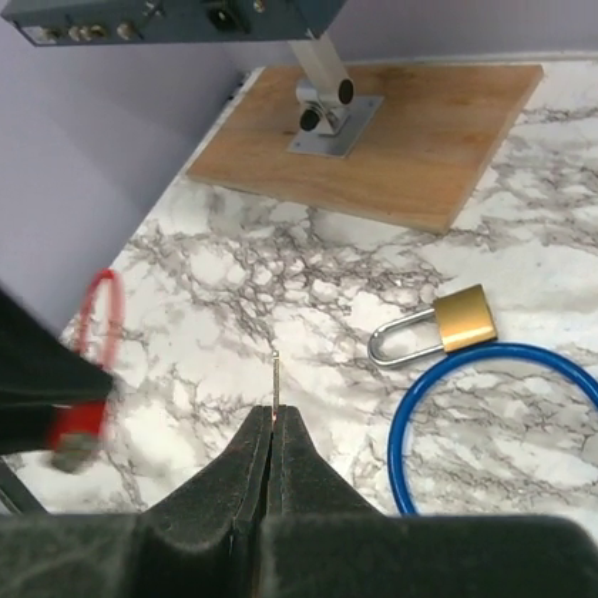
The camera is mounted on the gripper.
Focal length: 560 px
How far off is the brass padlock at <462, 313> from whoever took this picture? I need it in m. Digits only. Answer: 0.487
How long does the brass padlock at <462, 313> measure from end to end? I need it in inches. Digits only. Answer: 4.6
